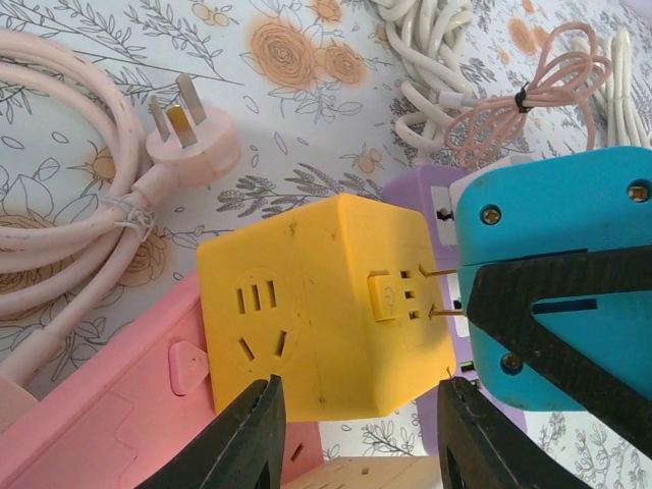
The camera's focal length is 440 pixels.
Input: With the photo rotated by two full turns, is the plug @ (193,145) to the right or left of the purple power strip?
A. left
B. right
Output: A
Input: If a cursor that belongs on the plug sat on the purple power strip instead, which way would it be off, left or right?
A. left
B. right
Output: B
